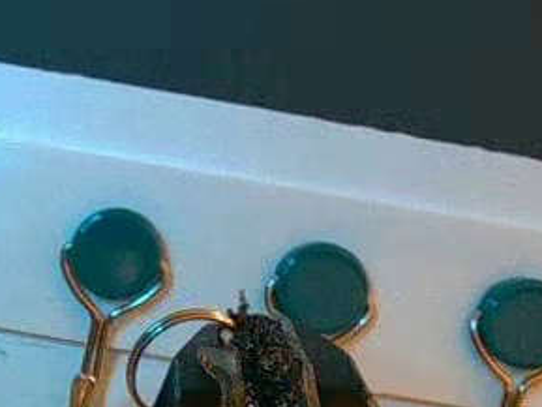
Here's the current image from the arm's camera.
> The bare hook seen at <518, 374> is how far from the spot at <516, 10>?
About 7.3 cm
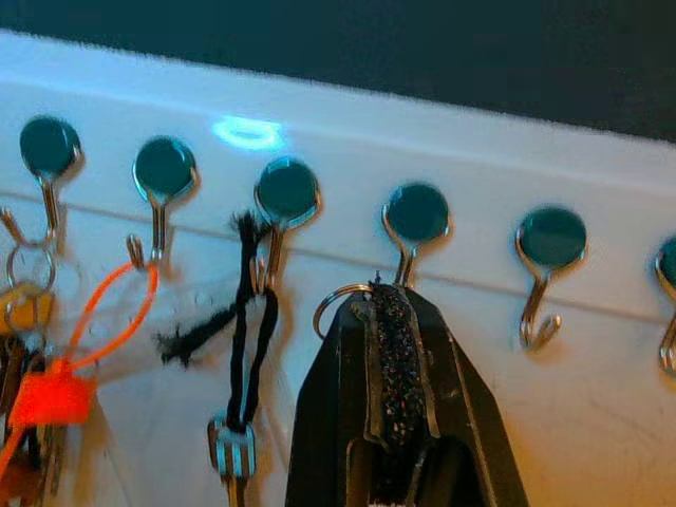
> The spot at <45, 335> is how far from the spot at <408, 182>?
About 13.1 cm
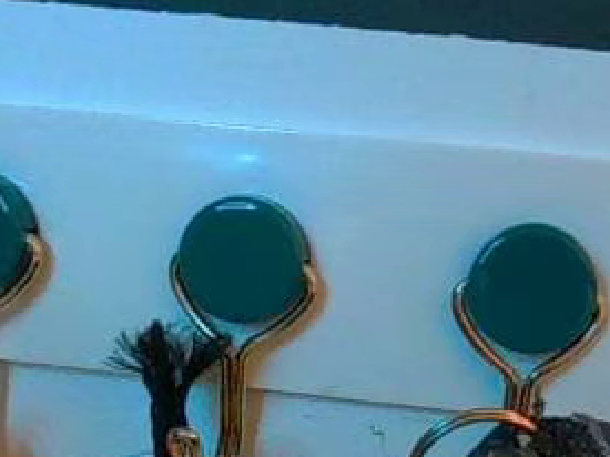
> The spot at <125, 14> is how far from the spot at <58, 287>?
About 4.1 cm
